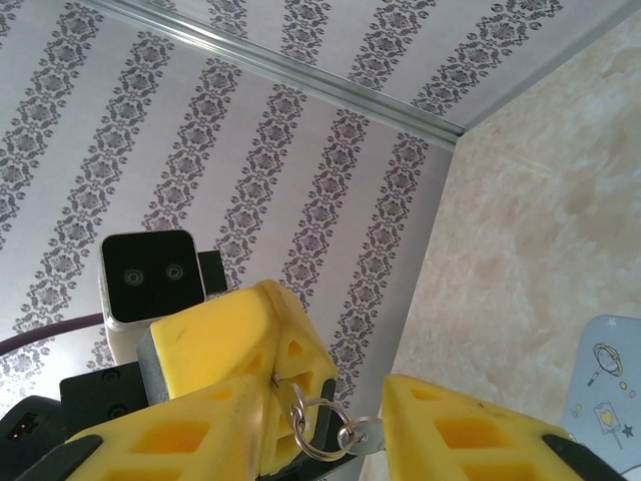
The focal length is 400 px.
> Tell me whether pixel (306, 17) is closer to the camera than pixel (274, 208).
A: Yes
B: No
A
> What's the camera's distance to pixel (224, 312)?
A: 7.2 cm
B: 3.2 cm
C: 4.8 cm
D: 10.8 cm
D
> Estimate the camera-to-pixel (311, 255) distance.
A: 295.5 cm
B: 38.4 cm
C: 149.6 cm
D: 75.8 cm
D
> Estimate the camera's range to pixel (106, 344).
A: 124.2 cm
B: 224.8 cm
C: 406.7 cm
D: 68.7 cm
D
